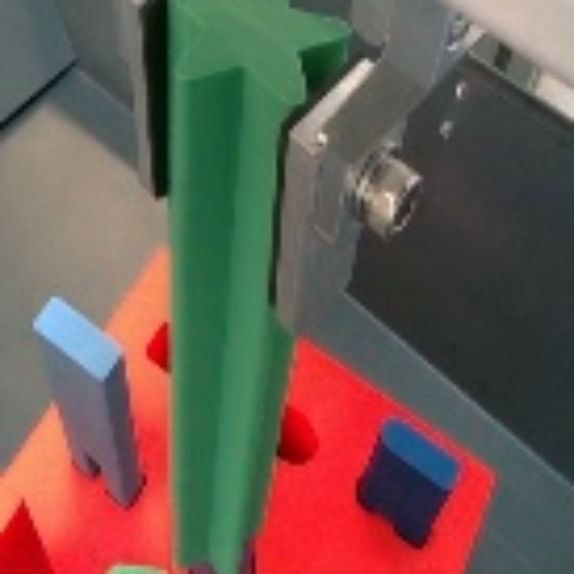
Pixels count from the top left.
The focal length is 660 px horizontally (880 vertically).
The camera depth at point (x=43, y=161) is 52.3 cm.
The real-world distance between point (x=43, y=161) and point (x=454, y=429) is approximately 35.2 cm.
From where the picture was taken, point (x=454, y=429) is about 44.6 cm away.
Of the two, point (x=354, y=186) and point (x=500, y=27), the farther is point (x=354, y=186).
The distance of point (x=387, y=433) from point (x=354, y=186) is about 22.9 cm.
Point (x=6, y=492) is at a depth of 23.8 cm.
